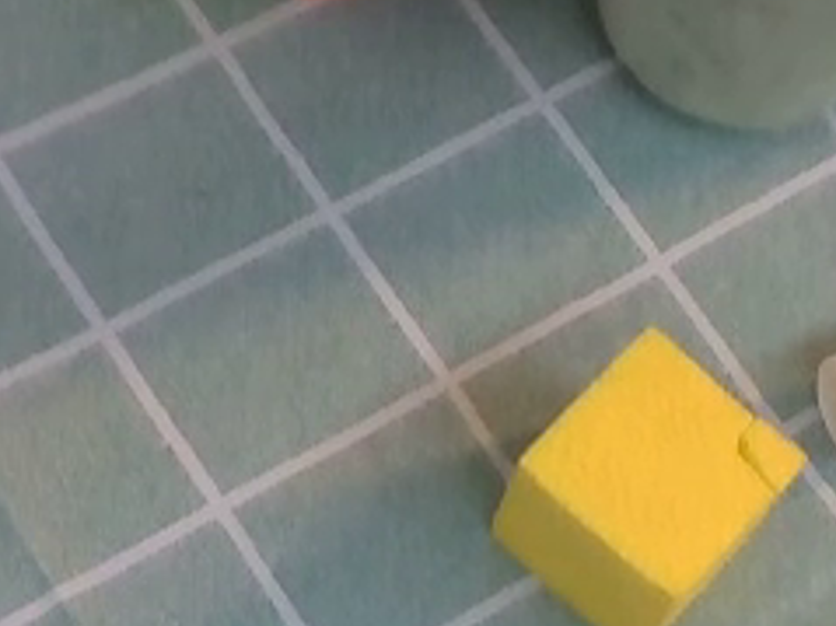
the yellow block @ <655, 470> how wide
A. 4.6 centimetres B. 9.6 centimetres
A. 4.6 centimetres
